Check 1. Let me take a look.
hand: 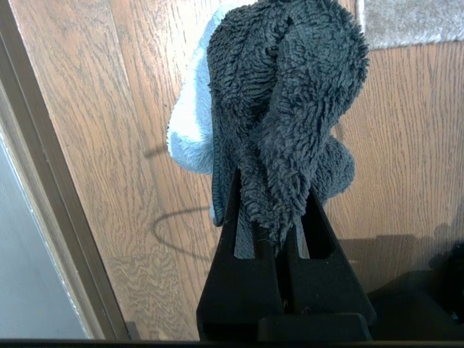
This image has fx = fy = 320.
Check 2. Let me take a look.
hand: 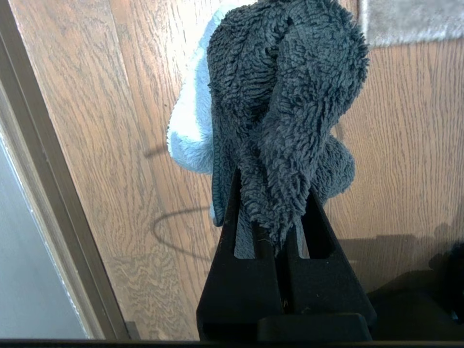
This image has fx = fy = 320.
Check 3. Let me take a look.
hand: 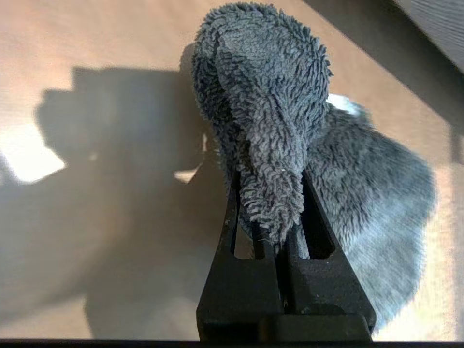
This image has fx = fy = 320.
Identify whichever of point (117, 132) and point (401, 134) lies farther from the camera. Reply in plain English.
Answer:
Of the pair point (117, 132) and point (401, 134), the one farther out is point (401, 134).
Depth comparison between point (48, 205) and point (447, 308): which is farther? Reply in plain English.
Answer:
Of point (48, 205) and point (447, 308), the one sitting further away is point (447, 308).
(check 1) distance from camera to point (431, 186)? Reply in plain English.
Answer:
From the lens, point (431, 186) is about 46.0 centimetres away.
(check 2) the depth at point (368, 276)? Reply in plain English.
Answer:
Point (368, 276) is at a depth of 53.3 centimetres.
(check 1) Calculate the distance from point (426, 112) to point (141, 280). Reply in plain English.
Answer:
Between point (426, 112) and point (141, 280), the distance is 54.2 centimetres.
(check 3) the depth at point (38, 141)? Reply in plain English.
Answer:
The distance from the camera to point (38, 141) is 13.9 centimetres.
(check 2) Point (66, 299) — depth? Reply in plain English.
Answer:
Point (66, 299) is at a depth of 50.7 centimetres.
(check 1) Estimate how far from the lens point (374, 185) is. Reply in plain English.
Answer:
From the look of it, point (374, 185) is 46.7 centimetres from the camera.
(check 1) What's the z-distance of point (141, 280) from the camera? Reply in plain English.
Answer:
The camera sees point (141, 280) at a depth of 57.7 centimetres.
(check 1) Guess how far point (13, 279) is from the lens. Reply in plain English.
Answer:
Point (13, 279) has a depth from the camera of 41.9 centimetres.
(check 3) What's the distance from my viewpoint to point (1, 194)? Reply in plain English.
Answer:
The depth of point (1, 194) is 13.5 centimetres.
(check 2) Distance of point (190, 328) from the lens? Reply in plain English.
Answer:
The depth of point (190, 328) is 61.8 centimetres.
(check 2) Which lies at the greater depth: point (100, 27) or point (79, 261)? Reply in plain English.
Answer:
Comparing how far point (100, 27) and point (79, 261) are from the camera, the farther is point (79, 261).
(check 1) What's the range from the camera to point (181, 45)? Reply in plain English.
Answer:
Point (181, 45) is at a depth of 40.9 centimetres.
